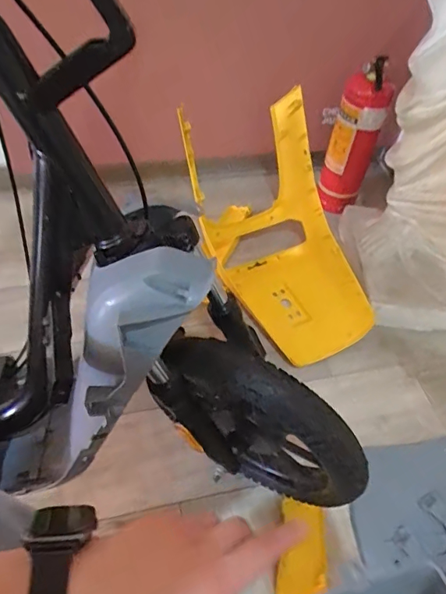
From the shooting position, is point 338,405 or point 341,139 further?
point 341,139

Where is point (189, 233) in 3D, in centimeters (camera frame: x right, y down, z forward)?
(-4.3, -8.0, 58.4)

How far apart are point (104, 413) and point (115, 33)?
400 millimetres

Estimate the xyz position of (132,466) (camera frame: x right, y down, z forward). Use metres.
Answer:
(-0.175, 0.329, 0.897)

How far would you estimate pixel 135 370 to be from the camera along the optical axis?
1.653 feet

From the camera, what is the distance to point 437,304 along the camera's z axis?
1.079 metres

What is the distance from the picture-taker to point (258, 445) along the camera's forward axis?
2.412 ft

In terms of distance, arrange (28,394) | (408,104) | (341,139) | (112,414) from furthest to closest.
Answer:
(341,139) > (408,104) > (28,394) > (112,414)

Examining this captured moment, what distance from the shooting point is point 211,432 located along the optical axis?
654mm

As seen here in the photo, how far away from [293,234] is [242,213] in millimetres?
198

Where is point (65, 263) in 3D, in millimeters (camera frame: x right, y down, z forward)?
(-205, -43, 604)

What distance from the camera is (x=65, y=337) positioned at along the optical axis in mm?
514

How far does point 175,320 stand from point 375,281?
79.7 cm

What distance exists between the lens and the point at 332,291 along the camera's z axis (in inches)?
44.83

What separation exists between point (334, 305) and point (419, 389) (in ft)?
0.869

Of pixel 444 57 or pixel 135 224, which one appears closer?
pixel 135 224

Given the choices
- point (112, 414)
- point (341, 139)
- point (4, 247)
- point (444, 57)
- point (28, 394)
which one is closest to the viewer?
point (112, 414)

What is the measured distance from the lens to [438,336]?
1.125m

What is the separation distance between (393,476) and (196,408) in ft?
1.545

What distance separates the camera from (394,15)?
1.441 m

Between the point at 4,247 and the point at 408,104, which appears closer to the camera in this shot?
the point at 408,104

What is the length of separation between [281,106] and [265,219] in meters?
0.286

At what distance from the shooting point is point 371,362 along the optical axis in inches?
41.76
